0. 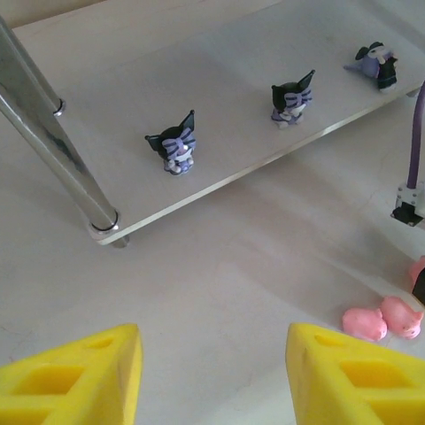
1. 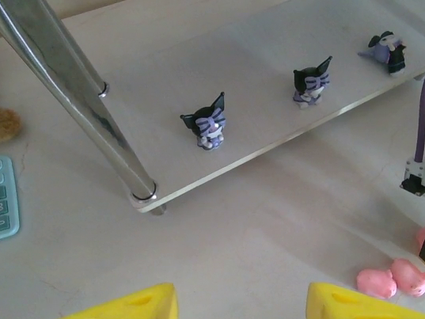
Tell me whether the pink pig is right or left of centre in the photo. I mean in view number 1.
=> right
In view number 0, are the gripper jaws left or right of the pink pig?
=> left
